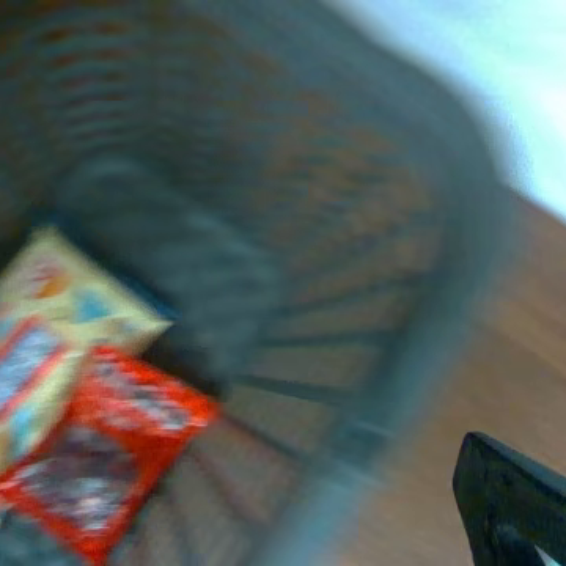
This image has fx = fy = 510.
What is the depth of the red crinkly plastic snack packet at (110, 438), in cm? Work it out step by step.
Real size ≈ 14.9 cm
Edge pixels: (43, 527), (161, 372)
Apparent size = √((161 - 43)² + (527 - 372)²) = 195 px
Distance = focal length · real size / apparent size = 510 · 14.9 / 195 = 39.0 cm
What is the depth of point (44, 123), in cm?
38.5
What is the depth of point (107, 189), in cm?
47.0
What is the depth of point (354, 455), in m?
0.211
